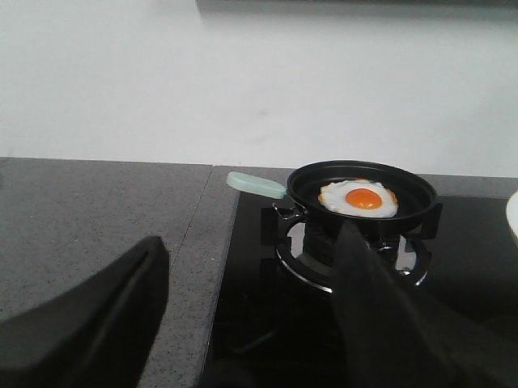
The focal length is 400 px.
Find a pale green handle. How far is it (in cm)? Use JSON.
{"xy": [244, 182], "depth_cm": 39.5}
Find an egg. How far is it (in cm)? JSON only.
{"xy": [360, 197], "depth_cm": 46.1}
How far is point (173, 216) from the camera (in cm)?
56.9
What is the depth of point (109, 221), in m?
0.549
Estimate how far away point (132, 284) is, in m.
0.088
